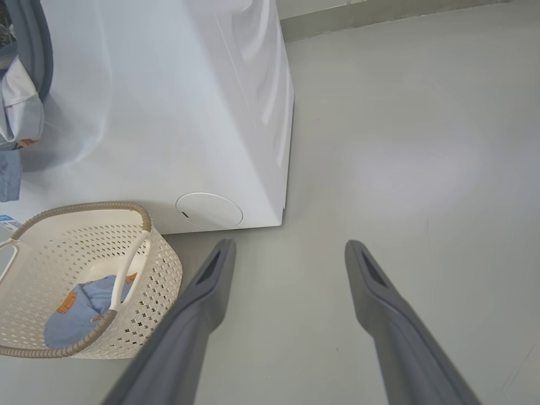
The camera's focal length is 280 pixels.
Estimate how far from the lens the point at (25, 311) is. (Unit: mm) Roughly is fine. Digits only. 464
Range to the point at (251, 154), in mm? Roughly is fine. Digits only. 357
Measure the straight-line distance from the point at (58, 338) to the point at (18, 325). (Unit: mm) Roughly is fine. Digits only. 93
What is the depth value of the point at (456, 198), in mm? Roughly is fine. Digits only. 447
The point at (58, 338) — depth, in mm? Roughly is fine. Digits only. 412
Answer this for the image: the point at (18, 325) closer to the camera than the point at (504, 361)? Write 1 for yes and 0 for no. 0
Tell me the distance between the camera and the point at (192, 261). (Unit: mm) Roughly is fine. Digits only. 512
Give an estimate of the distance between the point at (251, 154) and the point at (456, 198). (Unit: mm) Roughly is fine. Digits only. 350
